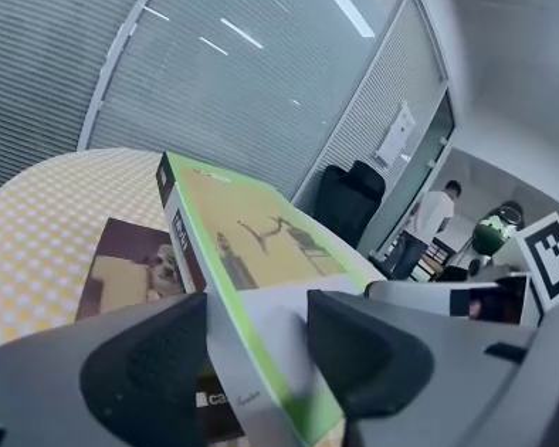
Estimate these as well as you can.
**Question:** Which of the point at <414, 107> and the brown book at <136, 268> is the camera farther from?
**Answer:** point at <414, 107>

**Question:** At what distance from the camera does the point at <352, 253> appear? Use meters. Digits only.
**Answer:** 0.807

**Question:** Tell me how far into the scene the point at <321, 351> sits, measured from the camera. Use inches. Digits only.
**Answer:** 3.7

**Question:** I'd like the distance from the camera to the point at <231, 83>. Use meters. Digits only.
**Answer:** 0.720

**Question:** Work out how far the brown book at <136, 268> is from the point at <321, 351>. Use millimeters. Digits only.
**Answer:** 195

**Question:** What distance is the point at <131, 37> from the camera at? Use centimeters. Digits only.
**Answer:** 43.8

